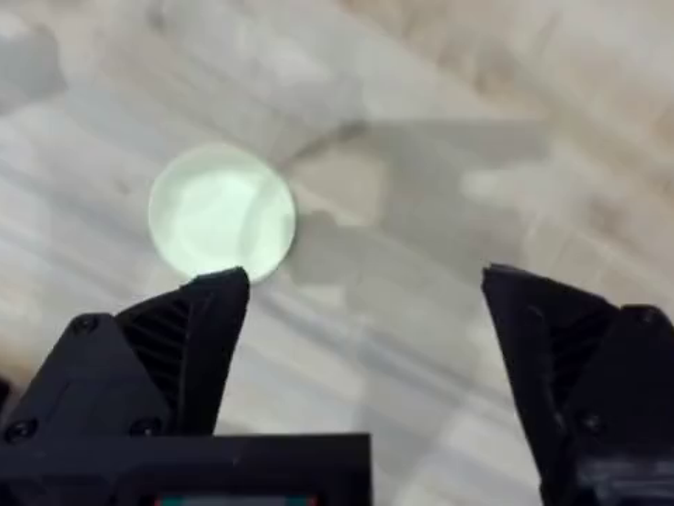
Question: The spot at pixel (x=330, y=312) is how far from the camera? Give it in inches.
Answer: 17.3

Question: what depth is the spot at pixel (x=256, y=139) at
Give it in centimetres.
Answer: 40.8

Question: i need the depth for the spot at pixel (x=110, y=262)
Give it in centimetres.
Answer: 42.8

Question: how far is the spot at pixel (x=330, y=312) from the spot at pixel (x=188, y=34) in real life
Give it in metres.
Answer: 0.246

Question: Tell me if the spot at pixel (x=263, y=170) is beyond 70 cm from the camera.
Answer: No.

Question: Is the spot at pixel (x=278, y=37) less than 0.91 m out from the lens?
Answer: Yes.

